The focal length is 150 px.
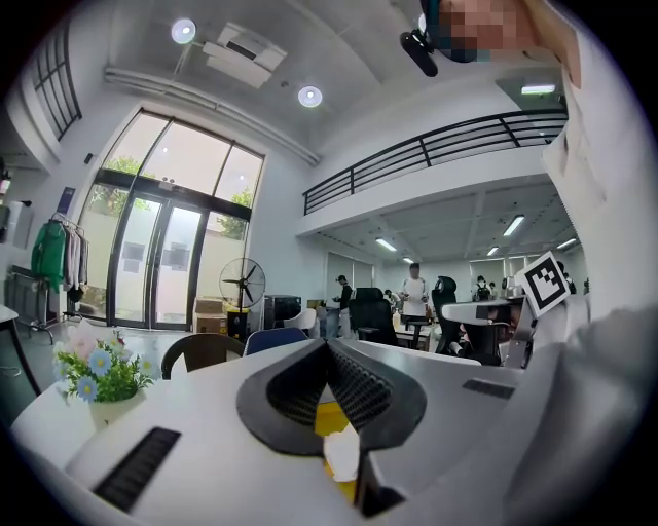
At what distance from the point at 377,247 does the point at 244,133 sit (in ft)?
16.891

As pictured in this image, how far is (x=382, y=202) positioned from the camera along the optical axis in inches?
91.84

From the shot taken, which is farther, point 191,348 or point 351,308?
point 351,308

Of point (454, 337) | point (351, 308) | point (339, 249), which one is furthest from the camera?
point (339, 249)

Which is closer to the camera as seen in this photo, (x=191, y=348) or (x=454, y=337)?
(x=191, y=348)

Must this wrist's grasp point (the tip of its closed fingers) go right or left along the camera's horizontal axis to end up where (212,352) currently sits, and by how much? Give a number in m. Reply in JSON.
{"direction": "left", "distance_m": 0.742}

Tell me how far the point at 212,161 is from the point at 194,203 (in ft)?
3.707

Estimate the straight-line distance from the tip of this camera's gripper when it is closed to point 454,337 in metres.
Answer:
1.464

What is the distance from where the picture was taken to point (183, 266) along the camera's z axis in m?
2.244

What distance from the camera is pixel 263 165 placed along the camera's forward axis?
10.917 ft

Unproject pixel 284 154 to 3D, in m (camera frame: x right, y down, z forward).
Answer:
(-1.182, -3.050, 3.755)

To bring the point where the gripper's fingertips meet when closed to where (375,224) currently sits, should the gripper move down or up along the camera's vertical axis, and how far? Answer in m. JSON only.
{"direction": "up", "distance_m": 0.907}

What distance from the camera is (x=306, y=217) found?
11.771ft

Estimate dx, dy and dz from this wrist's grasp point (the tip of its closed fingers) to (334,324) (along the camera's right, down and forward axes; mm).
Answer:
(194, 1476, 3627)

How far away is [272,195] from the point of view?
3458 millimetres

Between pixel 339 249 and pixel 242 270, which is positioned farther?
pixel 339 249

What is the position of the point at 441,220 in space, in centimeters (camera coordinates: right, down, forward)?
(250.7, -93.9, 287.9)

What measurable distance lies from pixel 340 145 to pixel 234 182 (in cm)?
279.2

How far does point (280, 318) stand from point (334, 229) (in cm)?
260.6

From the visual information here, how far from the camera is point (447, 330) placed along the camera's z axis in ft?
3.400

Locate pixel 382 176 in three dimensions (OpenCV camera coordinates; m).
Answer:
(1.040, -1.611, 2.558)

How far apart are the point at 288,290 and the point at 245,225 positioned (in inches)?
70.42

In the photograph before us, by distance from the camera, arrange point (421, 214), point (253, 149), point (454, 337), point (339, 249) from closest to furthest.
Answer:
point (454, 337), point (421, 214), point (253, 149), point (339, 249)

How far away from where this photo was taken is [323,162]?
392.2 cm

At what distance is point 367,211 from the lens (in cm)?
251.8

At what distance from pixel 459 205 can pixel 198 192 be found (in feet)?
16.392

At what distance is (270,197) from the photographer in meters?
3.421
